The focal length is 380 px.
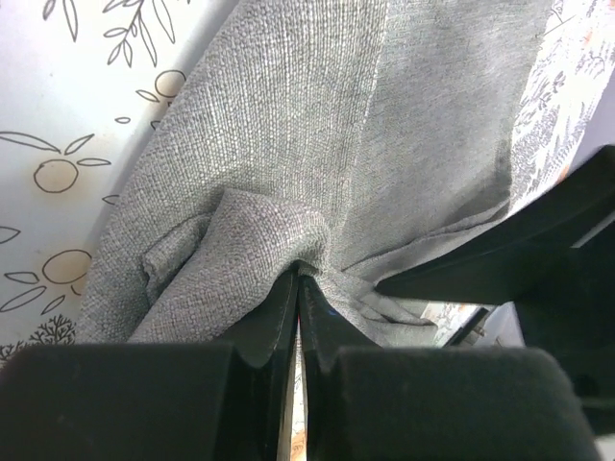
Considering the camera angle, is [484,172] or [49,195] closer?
[49,195]

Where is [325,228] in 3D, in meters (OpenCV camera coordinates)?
(0.008, -0.002, 0.124)

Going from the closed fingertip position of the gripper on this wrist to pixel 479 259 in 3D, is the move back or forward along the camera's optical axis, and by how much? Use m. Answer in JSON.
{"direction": "forward", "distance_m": 0.022}

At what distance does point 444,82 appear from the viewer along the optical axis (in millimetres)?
175

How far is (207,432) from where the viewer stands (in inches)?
1.16

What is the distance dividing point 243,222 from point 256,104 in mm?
32

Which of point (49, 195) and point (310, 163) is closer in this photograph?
point (49, 195)

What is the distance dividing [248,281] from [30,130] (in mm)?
58

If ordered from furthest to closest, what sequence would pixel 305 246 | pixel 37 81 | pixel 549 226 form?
pixel 549 226 → pixel 305 246 → pixel 37 81

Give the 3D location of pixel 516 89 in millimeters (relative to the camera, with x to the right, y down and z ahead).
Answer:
(138, -92, 238)

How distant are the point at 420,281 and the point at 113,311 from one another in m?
0.141

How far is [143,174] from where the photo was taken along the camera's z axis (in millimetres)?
92

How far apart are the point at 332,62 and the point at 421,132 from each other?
0.092m

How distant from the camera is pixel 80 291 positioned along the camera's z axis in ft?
0.324

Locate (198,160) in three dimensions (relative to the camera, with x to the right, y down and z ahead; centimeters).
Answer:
(-2.6, -1.9, 9.8)

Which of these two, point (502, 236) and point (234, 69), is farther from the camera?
point (502, 236)

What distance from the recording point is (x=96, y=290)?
99 mm

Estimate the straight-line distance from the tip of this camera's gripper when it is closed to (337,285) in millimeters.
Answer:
38

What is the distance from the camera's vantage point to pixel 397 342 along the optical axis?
240 millimetres

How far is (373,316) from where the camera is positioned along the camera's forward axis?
0.214m

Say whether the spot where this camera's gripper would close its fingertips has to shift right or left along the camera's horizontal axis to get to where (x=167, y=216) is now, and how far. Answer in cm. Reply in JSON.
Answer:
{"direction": "left", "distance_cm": 3.4}

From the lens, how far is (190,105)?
9.0 cm

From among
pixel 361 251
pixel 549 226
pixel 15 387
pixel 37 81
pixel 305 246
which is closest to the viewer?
pixel 15 387

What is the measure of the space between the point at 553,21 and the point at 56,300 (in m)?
0.305

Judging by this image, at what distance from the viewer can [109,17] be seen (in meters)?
0.076

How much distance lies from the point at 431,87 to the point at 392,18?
48 mm

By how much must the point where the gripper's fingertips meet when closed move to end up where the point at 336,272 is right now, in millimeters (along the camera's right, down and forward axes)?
(19, 0, 28)
